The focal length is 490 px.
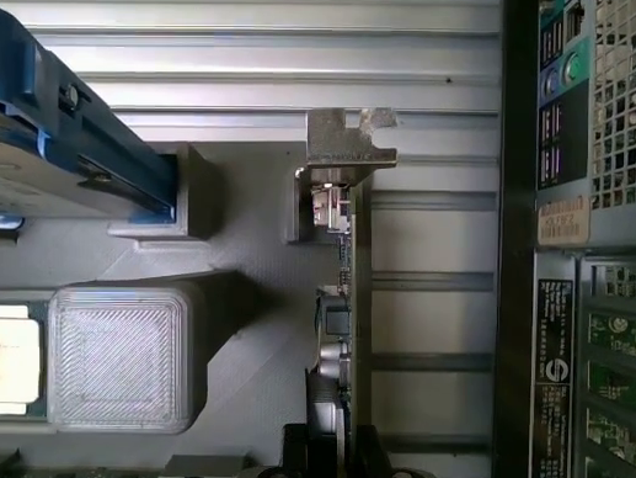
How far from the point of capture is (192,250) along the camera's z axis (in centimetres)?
23.0

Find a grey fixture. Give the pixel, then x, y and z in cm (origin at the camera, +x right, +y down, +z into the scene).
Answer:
(257, 234), at (-2.9, -0.2, 23.2)

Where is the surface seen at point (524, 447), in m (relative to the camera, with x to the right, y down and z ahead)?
(0.093, 0.094, 0.218)

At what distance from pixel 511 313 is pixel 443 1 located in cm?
15.6

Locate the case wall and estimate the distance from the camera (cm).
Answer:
[520, 260], 22.3 cm

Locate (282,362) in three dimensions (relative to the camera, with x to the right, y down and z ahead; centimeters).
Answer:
(-1.7, 5.9, 22.9)

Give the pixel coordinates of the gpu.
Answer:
(347,311)

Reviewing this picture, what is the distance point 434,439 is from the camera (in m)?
0.237

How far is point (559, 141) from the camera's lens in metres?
0.207

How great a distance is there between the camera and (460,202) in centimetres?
24.3

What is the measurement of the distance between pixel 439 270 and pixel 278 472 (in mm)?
162

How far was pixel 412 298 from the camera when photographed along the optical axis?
0.240 m

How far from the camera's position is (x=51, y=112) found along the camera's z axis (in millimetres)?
95

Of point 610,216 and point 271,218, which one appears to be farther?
point 271,218

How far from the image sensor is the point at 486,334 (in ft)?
0.789

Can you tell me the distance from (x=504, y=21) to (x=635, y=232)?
4.76 inches

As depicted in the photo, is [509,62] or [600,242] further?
[509,62]

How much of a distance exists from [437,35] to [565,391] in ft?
0.589

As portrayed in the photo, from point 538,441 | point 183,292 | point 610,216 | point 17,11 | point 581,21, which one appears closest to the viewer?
point 183,292

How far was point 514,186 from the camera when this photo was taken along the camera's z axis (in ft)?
0.734
